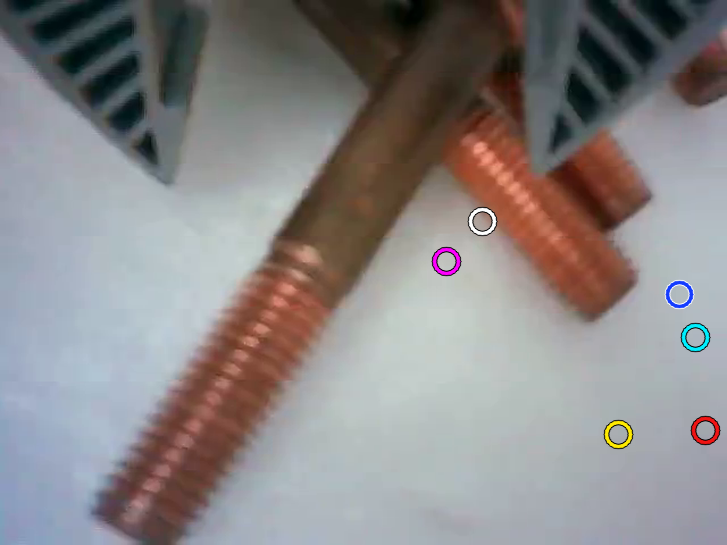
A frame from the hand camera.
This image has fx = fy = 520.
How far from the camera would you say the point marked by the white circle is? 0.13 metres
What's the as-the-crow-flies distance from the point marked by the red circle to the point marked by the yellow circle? 0.02 metres
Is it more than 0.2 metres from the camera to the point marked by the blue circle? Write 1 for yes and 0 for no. 0
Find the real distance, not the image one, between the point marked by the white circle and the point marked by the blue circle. 0.05 metres
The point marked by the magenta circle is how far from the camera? 0.14 metres
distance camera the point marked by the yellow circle 0.14 metres
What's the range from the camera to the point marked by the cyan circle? 0.13 metres
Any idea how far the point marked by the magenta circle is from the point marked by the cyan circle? 0.06 metres
